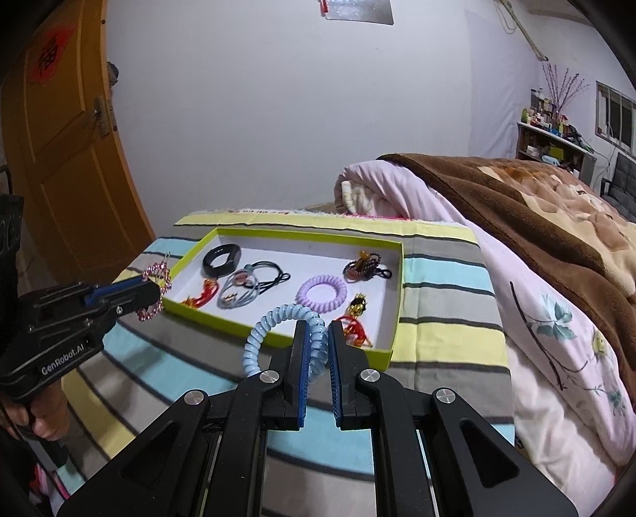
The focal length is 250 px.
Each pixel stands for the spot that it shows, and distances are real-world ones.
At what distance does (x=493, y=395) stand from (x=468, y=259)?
0.191 meters

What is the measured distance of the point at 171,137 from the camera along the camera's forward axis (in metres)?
0.957

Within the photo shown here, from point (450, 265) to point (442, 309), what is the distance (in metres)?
0.077

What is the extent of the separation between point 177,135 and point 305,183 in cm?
75.9

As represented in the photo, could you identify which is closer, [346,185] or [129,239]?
[346,185]

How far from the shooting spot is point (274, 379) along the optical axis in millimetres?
74

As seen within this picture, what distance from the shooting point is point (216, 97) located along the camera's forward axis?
2.962 feet

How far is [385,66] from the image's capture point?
95.4cm

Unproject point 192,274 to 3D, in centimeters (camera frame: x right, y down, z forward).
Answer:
(-17.7, 1.0, 31.8)

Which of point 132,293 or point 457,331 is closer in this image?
point 132,293

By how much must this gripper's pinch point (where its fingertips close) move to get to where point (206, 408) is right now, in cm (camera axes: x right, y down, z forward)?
(-3.4, 0.5, -7.1)

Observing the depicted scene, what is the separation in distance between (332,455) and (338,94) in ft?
4.482

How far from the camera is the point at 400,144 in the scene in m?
1.267

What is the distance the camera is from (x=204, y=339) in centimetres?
23.5

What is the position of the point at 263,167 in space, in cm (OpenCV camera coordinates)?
(-28.0, -52.9, 119.5)

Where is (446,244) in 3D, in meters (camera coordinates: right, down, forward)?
(0.185, -0.033, 0.311)

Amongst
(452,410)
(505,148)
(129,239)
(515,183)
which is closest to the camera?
(452,410)

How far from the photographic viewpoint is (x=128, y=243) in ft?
2.981

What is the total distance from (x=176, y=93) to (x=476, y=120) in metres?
1.879

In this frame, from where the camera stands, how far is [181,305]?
235mm

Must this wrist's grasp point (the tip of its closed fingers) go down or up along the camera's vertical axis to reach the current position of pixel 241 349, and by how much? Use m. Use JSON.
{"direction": "down", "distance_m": 0.045}

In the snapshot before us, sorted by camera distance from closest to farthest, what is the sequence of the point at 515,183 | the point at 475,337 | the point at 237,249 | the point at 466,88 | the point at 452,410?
1. the point at 452,410
2. the point at 475,337
3. the point at 237,249
4. the point at 515,183
5. the point at 466,88

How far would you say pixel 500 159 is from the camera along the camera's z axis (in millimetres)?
673

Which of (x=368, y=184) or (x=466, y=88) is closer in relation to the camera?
(x=368, y=184)

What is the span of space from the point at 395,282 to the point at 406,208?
28.6cm

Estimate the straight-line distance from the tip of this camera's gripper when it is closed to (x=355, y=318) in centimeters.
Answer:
10.7

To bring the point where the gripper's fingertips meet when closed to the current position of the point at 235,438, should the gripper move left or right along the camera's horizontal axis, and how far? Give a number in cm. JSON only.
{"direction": "left", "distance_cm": 2.1}
